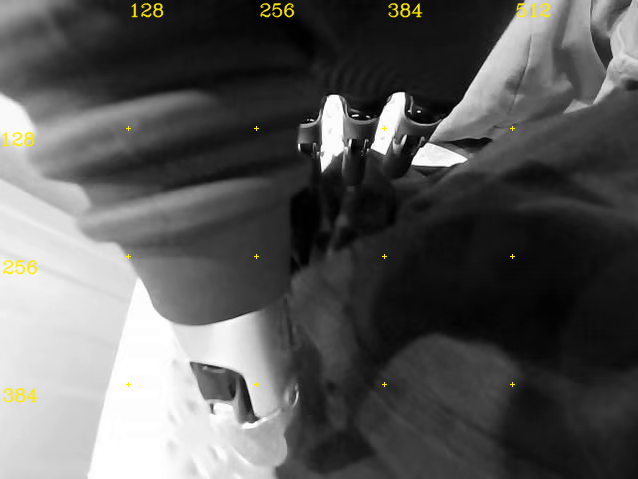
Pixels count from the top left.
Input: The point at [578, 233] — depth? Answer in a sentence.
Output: From the viewpoint of this photo, the point at [578, 233] is 11.2 cm away.
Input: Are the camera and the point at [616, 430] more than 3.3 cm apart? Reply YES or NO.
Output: YES
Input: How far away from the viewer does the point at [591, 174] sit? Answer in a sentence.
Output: The camera is separated from the point at [591, 174] by 12.5 cm.
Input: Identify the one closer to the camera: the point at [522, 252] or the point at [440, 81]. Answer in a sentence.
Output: Between the point at [522, 252] and the point at [440, 81], the one that comes first in depth is the point at [440, 81].
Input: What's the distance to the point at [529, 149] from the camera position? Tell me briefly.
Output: The point at [529, 149] is at a depth of 14.3 cm.
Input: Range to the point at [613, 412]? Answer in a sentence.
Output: Measured from the camera, the point at [613, 412] is 6.3 cm away.
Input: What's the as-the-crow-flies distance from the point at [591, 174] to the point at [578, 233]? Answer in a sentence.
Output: Between the point at [591, 174] and the point at [578, 233], the distance is 3.3 cm.
